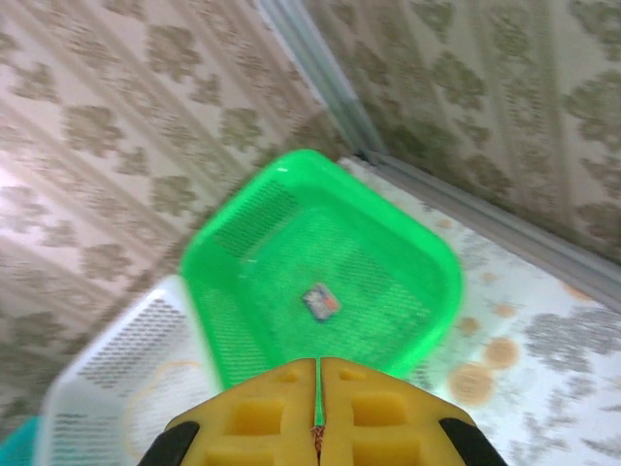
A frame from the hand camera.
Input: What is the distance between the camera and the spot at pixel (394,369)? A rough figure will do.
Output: Approx. 0.30 m.
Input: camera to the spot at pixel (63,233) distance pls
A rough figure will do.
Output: Approx. 0.51 m.
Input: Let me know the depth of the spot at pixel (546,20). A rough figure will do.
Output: Approx. 0.24 m.
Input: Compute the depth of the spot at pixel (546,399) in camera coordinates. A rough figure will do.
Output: Approx. 0.32 m.
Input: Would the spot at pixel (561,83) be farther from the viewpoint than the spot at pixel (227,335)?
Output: Nope.
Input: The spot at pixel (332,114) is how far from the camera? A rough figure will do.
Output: Approx. 0.62 m.
